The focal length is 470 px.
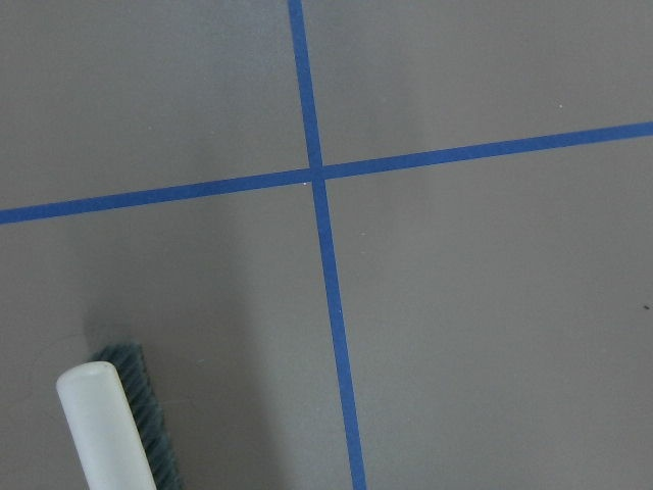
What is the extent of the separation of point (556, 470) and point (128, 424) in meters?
0.31

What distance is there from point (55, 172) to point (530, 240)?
35.0 cm

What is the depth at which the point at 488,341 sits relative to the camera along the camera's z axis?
13.80 inches

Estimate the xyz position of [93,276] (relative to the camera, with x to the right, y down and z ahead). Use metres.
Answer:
(-0.170, 0.024, 0.343)

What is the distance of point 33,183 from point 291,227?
0.19m

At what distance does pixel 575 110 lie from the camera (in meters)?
0.35

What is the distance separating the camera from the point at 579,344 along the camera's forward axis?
35.2cm

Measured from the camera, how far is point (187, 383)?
346 mm

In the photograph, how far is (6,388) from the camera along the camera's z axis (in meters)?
0.34

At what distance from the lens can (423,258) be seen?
1.143ft

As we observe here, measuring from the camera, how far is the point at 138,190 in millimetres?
342

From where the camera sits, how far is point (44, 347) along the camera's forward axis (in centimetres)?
34.3

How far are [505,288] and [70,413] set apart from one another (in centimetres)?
30.4

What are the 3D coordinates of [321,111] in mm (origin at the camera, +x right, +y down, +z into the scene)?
(-4, -96, 345)

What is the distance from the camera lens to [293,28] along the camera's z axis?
0.34 m

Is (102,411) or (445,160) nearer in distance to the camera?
(102,411)

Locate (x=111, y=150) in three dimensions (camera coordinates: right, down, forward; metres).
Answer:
(-0.156, -0.067, 0.341)

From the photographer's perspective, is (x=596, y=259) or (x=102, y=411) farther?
(x=596, y=259)

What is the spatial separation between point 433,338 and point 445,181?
0.382 ft

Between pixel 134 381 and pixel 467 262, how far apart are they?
0.831 ft
